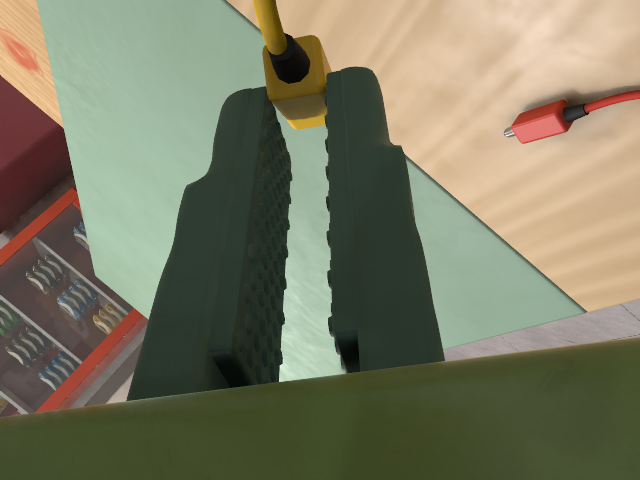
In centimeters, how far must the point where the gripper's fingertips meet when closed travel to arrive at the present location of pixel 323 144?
28.6

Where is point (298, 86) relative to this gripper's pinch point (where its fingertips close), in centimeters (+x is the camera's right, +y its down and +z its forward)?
(-0.2, 0.7, -2.3)

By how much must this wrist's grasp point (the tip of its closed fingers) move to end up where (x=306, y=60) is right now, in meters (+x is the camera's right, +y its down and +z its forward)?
(0.000, 0.002, -0.026)

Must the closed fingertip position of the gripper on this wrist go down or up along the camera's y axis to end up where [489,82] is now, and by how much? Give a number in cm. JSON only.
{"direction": "up", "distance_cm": 4.4}

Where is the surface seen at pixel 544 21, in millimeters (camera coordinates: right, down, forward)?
(102, -100, 253)

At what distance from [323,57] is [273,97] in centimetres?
1.4

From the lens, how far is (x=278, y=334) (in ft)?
0.310

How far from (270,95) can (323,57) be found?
0.014m

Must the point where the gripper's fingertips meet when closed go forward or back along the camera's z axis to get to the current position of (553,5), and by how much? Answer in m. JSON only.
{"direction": "forward", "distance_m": 0.105}

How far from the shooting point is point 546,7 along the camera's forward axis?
0.248m

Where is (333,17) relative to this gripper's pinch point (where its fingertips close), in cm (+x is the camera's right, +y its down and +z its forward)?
(1.1, -9.2, 18.5)

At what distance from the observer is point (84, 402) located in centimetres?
249.3

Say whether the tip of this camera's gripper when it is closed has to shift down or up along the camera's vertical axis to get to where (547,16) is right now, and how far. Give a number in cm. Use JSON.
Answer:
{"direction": "up", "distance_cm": 6.2}

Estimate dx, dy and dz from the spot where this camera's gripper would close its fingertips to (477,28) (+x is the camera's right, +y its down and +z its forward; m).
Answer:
(0.081, -0.066, 0.135)

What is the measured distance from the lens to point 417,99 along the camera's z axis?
0.334 m

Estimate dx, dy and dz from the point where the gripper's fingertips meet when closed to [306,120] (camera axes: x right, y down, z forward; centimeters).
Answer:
(0.0, 1.0, -0.4)

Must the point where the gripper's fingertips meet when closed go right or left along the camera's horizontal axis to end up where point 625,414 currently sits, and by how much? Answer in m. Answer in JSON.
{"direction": "right", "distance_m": 0.026}

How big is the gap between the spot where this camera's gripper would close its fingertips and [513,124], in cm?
18.4

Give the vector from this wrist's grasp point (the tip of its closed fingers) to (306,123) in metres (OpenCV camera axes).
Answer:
(0.000, 0.010, -0.002)

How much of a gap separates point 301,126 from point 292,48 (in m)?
0.035
